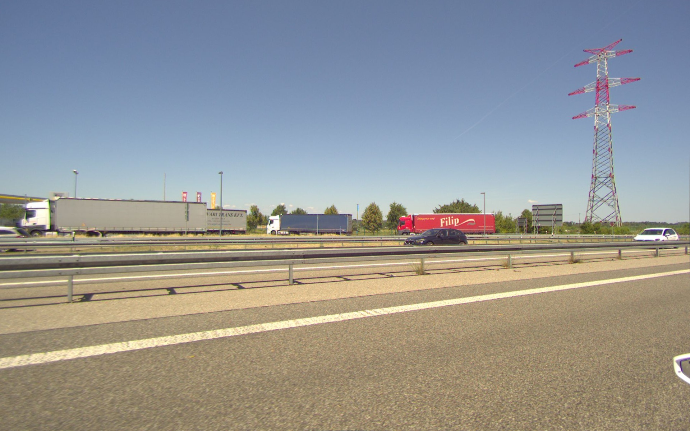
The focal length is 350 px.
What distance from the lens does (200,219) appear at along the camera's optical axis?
3948cm

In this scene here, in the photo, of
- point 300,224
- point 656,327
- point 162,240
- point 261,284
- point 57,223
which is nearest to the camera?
point 656,327

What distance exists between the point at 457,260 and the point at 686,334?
8.37m

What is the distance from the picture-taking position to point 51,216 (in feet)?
116

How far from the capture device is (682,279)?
964 centimetres

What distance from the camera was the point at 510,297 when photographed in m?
6.89

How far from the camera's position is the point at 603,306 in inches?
250

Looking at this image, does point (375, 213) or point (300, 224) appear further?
point (375, 213)

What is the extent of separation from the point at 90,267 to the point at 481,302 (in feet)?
22.1

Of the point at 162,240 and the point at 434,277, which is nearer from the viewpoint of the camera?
the point at 434,277

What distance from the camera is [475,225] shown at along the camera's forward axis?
61239 mm

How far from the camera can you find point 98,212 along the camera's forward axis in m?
35.6

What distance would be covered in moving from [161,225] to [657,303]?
133 ft

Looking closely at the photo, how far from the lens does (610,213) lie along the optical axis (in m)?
63.0

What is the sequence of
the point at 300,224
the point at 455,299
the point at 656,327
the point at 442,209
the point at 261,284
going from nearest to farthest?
the point at 656,327 → the point at 455,299 → the point at 261,284 → the point at 300,224 → the point at 442,209

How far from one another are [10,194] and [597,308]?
257 feet

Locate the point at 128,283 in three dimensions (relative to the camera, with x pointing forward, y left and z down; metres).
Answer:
(7.59, 4.70, 1.35)

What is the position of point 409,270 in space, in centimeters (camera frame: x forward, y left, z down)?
(1008, -176, 144)

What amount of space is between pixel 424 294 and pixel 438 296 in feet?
0.88

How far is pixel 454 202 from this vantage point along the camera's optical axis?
76.4 metres

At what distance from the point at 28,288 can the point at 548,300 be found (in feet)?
32.5

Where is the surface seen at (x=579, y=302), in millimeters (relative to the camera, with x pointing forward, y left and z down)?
(6546, -4290, 1507)

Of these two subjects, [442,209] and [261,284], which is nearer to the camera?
[261,284]
